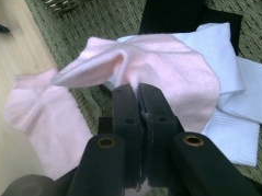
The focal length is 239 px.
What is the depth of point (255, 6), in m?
0.295
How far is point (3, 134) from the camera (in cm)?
31.3
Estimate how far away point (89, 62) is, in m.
0.138
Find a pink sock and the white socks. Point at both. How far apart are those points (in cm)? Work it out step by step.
Pink sock: at (155, 66), depth ≈ 13.4 cm
White socks: at (253, 85), depth ≈ 27.2 cm
Offset across the image ≈ 13.7 cm
Depth offset = 27.2 − 13.4 = 13.8 cm
Total distance = √(offset across the image² + depth offset²) = √(13.7² + 13.8²) = 19.4 cm
